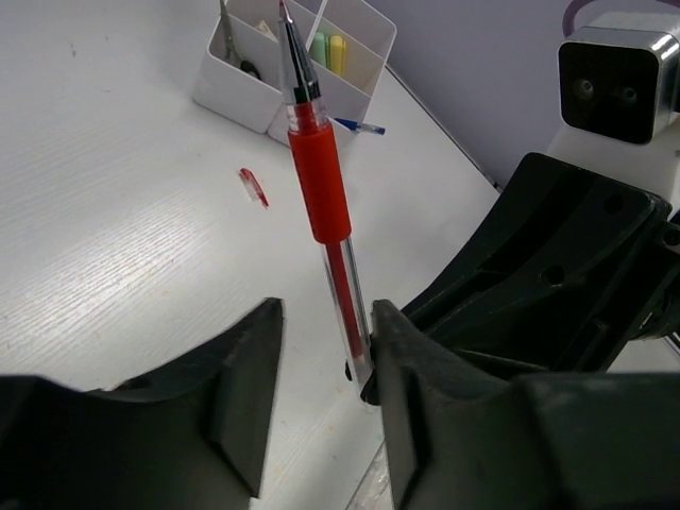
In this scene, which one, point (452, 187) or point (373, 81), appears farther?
point (452, 187)

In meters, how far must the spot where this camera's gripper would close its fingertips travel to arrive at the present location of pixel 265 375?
0.042

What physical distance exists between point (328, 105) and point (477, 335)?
42.1 cm

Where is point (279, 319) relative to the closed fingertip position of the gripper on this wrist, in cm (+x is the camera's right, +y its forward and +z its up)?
(-1.5, -1.1, -0.3)

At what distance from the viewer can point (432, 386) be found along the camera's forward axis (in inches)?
2.76

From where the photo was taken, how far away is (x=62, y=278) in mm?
327

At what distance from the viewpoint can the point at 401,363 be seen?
86 millimetres

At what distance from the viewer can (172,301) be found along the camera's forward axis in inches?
14.38

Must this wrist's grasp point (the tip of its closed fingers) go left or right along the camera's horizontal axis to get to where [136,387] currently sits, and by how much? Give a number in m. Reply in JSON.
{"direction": "left", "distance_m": 0.030}

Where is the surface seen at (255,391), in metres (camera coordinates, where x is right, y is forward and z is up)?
(-0.022, 0.102, -0.032)

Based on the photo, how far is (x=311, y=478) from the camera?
36.4cm

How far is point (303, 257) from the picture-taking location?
18.10 inches

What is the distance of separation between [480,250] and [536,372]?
0.054 meters

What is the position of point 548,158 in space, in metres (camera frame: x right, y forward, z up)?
(0.087, 0.175, 0.043)

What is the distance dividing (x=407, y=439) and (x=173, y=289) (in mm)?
341

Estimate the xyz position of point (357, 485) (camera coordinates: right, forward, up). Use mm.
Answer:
(13, 384, -208)

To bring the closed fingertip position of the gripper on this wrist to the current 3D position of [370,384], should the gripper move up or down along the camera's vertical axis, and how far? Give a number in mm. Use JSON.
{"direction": "down", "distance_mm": 27}

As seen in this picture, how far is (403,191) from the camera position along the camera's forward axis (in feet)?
1.981

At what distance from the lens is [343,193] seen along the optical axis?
0.104 meters

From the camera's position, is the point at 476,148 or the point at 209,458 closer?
the point at 209,458

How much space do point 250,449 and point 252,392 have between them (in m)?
0.013

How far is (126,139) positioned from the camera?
0.408m

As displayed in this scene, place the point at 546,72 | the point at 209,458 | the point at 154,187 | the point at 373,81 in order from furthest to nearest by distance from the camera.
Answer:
1. the point at 546,72
2. the point at 373,81
3. the point at 154,187
4. the point at 209,458

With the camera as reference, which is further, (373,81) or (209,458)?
(373,81)

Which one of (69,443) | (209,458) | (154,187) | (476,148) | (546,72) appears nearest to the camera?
(69,443)

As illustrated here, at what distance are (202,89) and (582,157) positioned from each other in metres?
0.403

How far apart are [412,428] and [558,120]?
756 mm
